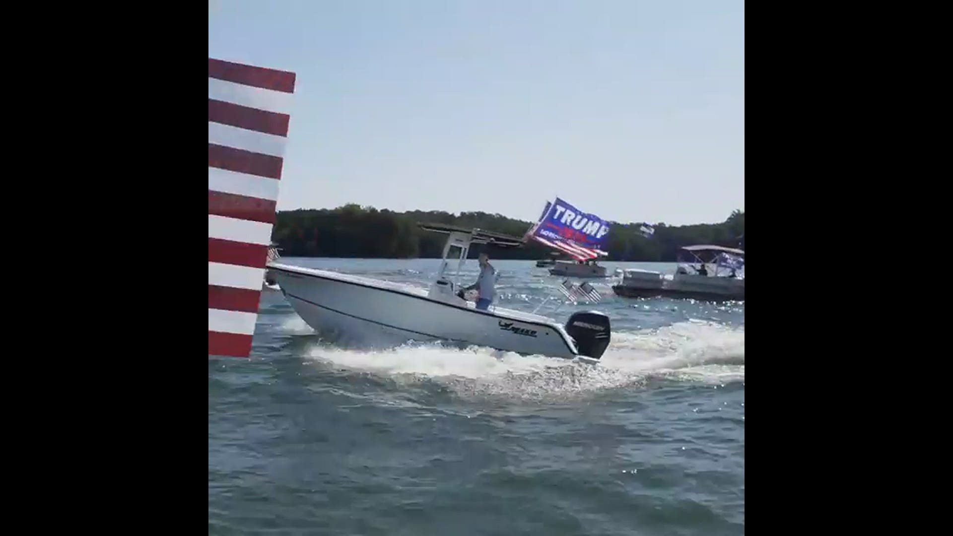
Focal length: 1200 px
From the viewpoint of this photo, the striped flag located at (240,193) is 3.75 m away.
